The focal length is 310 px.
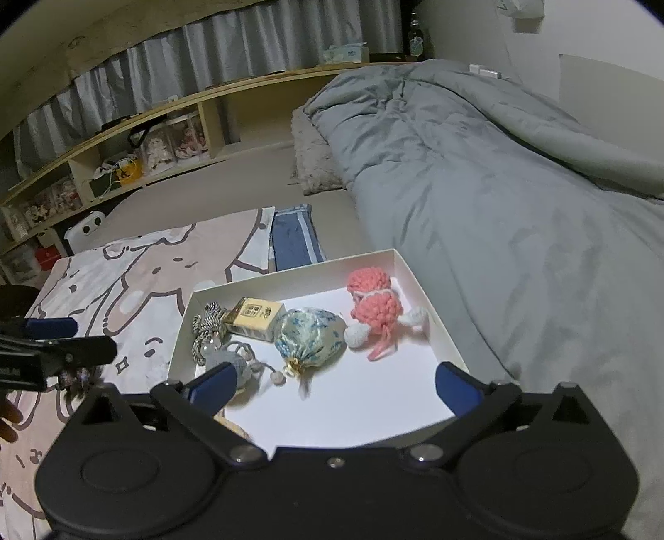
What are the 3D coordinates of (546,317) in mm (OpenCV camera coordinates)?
(177, 24, 219)

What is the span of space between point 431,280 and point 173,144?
1.25 meters

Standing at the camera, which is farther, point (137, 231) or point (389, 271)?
point (137, 231)

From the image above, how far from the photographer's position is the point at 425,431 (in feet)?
0.79

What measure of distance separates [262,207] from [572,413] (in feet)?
2.59

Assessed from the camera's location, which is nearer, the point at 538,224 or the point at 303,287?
the point at 538,224

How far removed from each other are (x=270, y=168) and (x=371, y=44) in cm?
81.8

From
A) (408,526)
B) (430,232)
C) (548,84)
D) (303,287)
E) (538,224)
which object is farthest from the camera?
(548,84)

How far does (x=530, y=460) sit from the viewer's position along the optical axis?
0.05 meters

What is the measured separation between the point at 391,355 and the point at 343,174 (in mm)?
468

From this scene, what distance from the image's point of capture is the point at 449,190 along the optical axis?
418 mm

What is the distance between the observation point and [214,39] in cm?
97.2

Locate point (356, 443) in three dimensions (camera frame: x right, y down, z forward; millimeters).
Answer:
(17, 152, 277)

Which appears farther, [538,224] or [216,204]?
[216,204]

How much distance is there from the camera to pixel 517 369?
0.23 meters

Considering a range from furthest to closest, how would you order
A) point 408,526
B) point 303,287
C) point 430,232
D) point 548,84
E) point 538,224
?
point 548,84 → point 303,287 → point 430,232 → point 538,224 → point 408,526

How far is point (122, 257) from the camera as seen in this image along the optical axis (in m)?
0.62

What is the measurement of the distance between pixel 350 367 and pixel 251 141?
122.3cm

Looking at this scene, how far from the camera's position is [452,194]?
40.7cm

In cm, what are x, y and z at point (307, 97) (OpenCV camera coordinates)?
(-14.2, -85.2, 118.2)

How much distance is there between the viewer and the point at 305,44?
1.06 metres

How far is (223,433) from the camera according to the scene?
0.197ft

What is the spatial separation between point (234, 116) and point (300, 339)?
1273 millimetres
